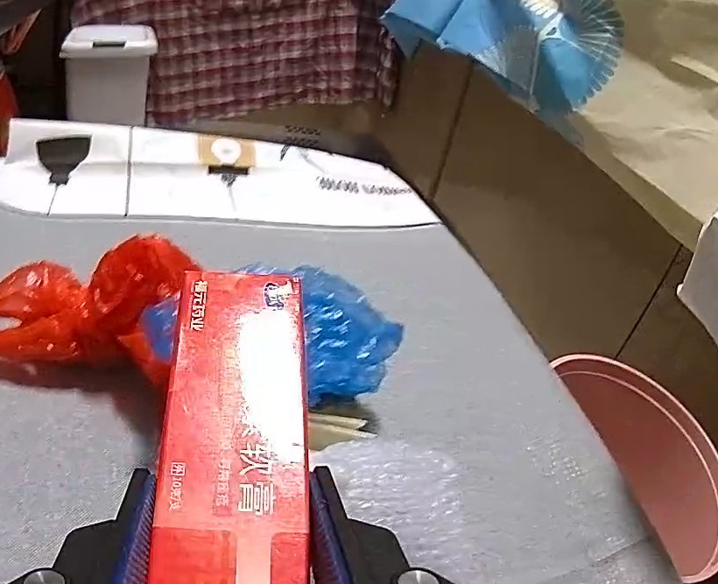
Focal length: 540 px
the depth at the point at [72, 209]?
about 0.407 m

the depth at the red carton located at [233, 468]?
about 0.108 m

the depth at the point at [107, 172]?
about 0.458 m

the depth at the red plastic bag located at [66, 312]?
about 0.254 m

the depth at the point at [158, 369]?
about 0.238 m

the depth at the point at [150, 420]?
about 0.261 m

